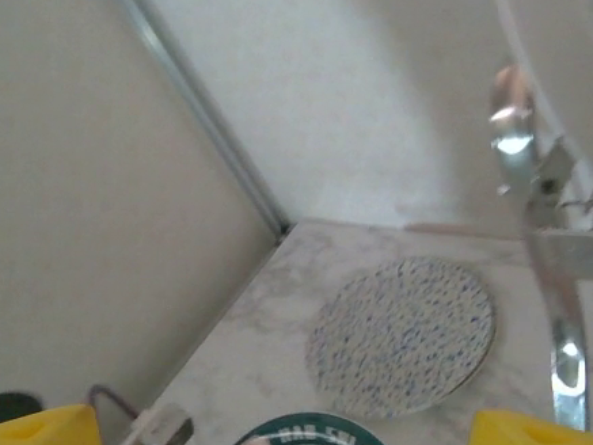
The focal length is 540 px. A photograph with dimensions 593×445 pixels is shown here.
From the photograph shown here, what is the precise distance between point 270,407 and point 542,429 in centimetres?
68.7

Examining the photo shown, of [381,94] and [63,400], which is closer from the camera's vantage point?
[381,94]

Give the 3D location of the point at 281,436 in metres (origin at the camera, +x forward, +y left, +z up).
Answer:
(0.438, 0.012, -0.176)

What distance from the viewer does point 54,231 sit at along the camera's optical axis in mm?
792

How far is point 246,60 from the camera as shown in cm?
80.2

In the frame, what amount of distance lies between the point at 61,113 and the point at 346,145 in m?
0.431

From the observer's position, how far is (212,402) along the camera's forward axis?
0.786 m

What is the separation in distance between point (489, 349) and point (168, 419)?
375 mm

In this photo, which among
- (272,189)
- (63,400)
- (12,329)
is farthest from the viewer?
(272,189)

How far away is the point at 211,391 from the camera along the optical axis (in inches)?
31.71

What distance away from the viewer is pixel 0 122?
2.390 feet

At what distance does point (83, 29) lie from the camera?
0.806m

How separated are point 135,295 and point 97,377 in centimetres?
14.5

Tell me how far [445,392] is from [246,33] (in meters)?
0.542

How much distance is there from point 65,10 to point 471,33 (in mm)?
584

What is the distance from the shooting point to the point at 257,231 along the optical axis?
108.3 cm

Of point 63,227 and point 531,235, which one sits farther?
point 63,227

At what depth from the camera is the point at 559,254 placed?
25.1 centimetres

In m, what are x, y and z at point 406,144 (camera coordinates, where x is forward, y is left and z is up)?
(0.735, -0.150, 0.106)

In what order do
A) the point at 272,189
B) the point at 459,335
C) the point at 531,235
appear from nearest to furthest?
the point at 531,235
the point at 459,335
the point at 272,189

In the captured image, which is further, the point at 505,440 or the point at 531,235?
the point at 531,235

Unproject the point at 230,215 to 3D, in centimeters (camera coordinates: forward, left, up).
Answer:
(103.0, 12.9, 1.4)

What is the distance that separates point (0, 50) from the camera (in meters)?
0.722
